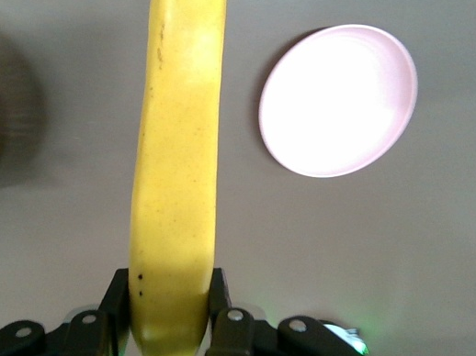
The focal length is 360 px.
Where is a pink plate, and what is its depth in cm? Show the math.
Pixel: (339, 101)
Endpoints: (272, 155), (403, 46)
Apparent size = √((403 − 272)² + (155 − 46)²) = 170 px
True size ≈ 19.9 cm
Depth = focal length × true size ÷ apparent size = 360 × 19.9 ÷ 170 = 42.1 cm
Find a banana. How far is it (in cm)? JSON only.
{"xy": [178, 147], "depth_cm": 13.5}
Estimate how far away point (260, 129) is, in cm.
46.7
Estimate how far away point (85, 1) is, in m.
0.383
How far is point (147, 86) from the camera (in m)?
0.137
